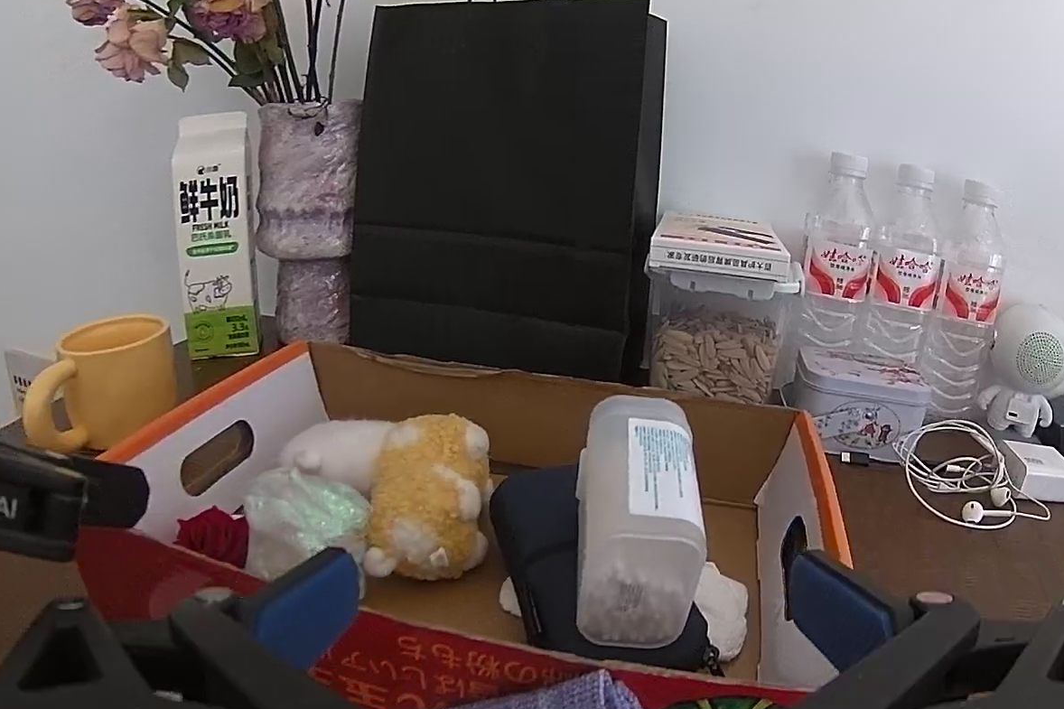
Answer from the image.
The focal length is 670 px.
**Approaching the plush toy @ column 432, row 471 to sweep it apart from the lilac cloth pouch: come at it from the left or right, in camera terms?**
right

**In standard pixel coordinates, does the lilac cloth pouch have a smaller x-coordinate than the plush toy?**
no

